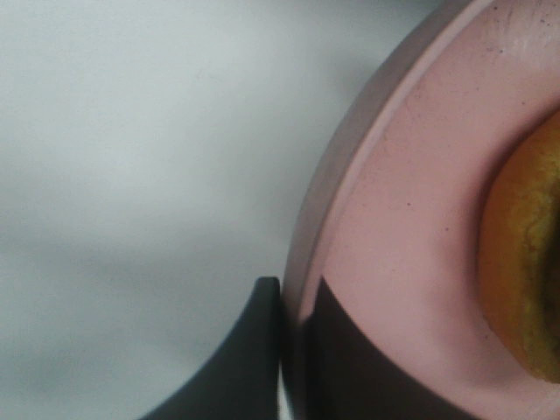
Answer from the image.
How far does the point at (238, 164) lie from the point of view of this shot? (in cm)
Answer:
22.3
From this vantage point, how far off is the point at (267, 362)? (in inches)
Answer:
3.0
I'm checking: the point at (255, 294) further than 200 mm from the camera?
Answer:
No
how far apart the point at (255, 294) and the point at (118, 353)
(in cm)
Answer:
15.0
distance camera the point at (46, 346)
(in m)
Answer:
0.199
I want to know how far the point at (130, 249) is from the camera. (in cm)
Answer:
20.7
